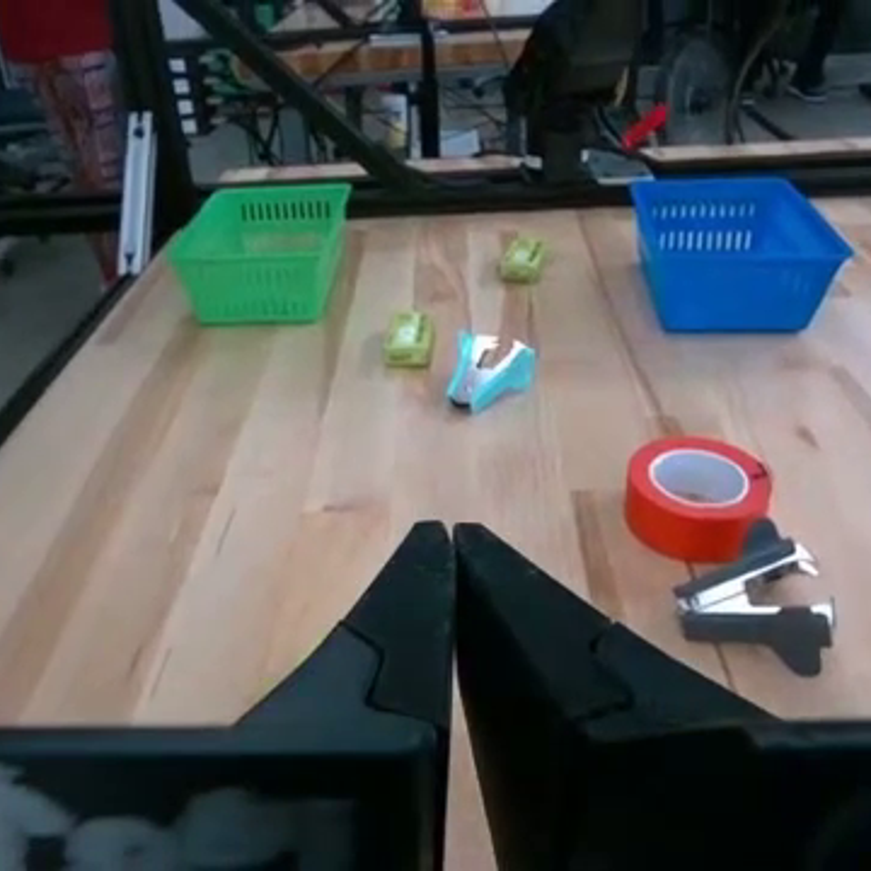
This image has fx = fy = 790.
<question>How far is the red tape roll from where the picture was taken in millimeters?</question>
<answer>Somewhere near 354 mm.</answer>
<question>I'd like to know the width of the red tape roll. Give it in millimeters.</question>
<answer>Close to 59 mm.</answer>
